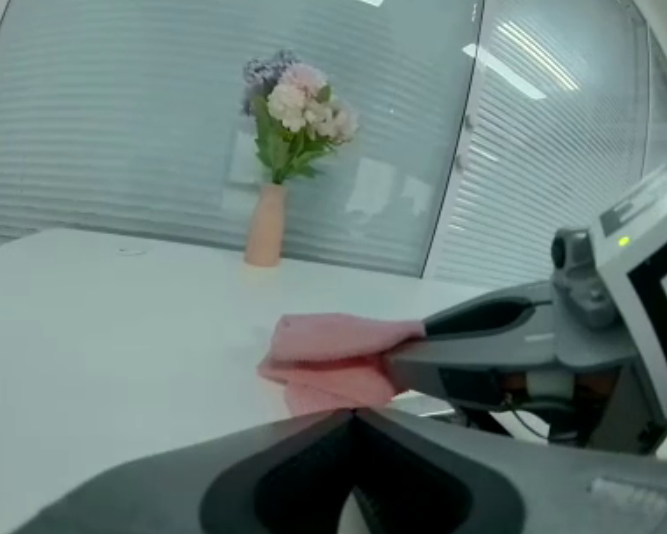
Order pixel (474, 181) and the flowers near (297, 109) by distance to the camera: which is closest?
flowers near (297, 109)
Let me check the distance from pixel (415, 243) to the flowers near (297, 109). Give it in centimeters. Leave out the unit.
38.1
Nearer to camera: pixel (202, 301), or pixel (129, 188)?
pixel (202, 301)
